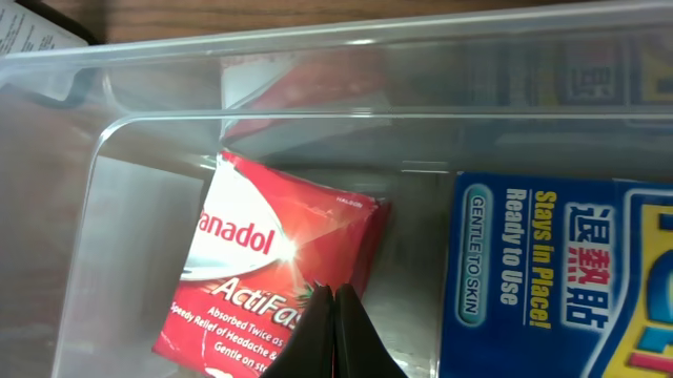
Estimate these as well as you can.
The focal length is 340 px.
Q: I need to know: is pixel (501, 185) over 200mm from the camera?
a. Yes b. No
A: b.
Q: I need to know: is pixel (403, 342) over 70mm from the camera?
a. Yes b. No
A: a.
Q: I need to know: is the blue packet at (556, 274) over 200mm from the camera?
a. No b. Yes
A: a.
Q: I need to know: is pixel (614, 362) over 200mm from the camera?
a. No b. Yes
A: a.
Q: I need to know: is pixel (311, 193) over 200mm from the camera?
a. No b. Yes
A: a.
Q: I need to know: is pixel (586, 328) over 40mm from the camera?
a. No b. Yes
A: b.
